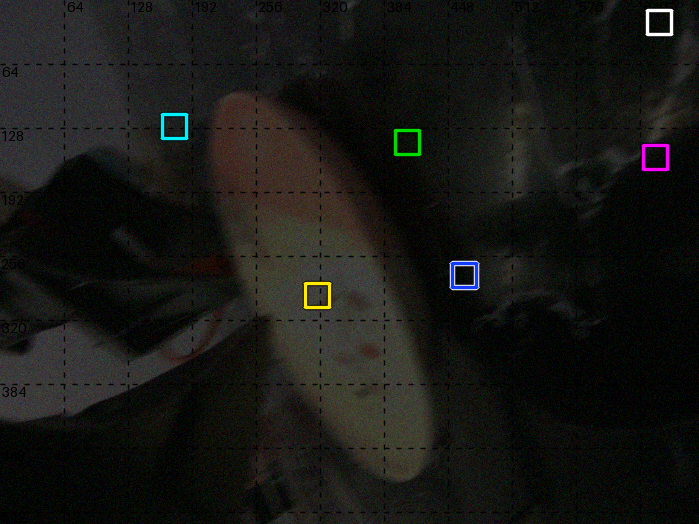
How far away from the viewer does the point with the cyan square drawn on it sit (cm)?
40.4 centimeters
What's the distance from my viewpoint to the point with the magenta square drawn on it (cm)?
7.4 centimeters
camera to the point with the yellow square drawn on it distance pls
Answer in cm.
22.8 centimeters
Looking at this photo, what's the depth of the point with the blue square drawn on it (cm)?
13.1 centimeters
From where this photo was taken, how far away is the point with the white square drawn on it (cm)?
6.7 centimeters
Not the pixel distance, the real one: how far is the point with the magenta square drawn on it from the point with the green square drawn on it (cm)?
6.8 centimeters
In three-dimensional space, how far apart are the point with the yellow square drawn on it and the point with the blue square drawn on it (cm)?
11.1 centimeters
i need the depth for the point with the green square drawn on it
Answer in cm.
12.9 centimeters
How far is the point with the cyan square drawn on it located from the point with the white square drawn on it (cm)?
41.4 centimeters
